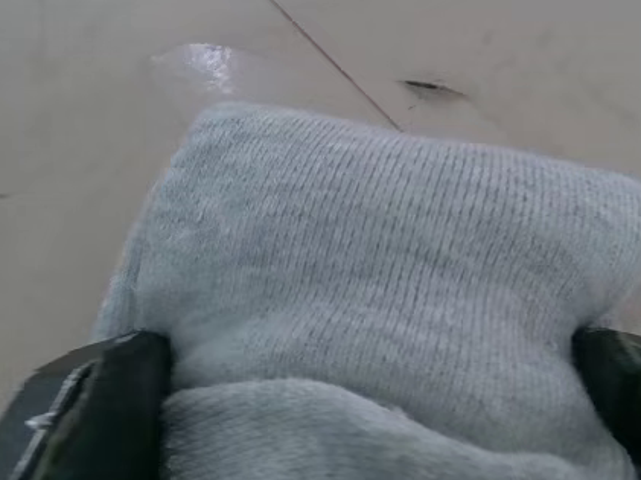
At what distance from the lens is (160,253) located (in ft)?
0.33

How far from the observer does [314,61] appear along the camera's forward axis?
14.1cm

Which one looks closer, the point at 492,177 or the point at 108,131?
the point at 492,177

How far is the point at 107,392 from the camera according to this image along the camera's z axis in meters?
0.07

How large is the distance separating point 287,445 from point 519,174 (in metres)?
0.06

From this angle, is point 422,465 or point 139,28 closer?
point 422,465

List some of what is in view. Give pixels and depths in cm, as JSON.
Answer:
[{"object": "socks", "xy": [393, 351], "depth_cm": 7.9}]

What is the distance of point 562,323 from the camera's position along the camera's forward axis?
92 mm

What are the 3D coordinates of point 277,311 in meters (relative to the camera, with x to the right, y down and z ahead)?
(-0.006, 0.011, 0.088)

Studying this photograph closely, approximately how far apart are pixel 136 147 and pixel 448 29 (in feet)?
0.26

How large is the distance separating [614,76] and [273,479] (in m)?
0.12

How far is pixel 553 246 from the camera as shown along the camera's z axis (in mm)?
93

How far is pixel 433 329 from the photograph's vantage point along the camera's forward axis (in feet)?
0.27

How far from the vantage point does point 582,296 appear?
94 millimetres

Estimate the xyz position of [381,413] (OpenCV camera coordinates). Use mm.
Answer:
(7, 21, 72)

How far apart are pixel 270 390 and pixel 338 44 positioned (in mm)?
94

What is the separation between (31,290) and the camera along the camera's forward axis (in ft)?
0.35

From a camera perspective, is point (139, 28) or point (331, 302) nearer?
point (331, 302)
